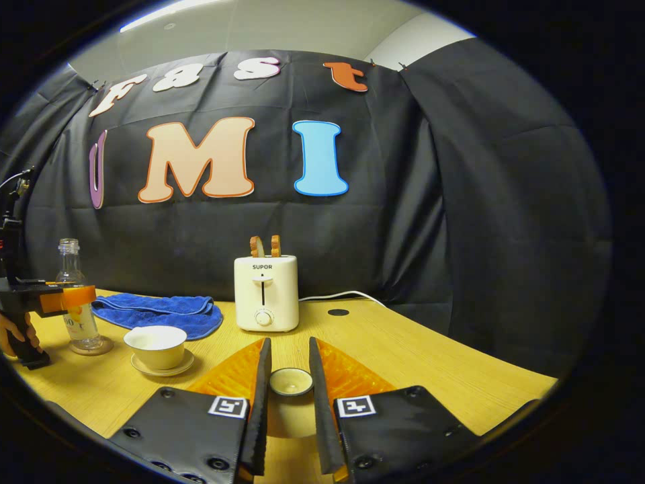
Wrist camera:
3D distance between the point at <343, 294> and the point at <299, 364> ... 16.4 inches
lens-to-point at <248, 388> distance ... 2.9 inches
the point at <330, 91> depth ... 26.9 inches
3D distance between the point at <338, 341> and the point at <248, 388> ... 12.9 inches
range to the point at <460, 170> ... 22.6 inches
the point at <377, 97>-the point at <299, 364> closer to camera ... the point at <299, 364>
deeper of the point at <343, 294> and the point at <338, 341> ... the point at <343, 294>
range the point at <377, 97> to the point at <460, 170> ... 20.2 inches
